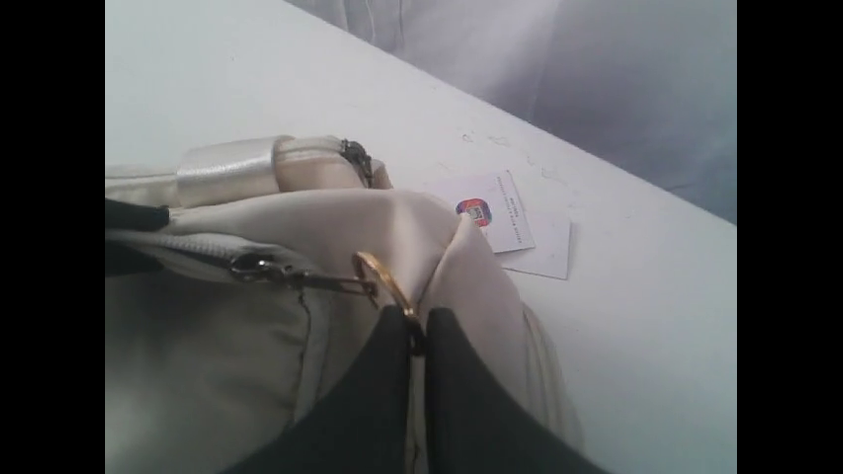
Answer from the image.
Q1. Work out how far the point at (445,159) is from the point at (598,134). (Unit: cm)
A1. 16.8 cm.

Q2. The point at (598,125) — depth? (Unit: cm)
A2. 44.9 cm.

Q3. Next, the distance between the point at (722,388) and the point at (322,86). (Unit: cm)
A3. 36.7 cm.

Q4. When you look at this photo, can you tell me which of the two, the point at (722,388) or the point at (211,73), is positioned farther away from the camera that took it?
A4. The point at (211,73).

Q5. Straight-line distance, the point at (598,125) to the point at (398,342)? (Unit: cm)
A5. 40.5 cm.

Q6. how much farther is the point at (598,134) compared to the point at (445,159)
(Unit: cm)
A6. 7.5 cm.

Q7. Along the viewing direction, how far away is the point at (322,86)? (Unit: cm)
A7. 41.9 cm.

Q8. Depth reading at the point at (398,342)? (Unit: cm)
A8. 9.7 cm.

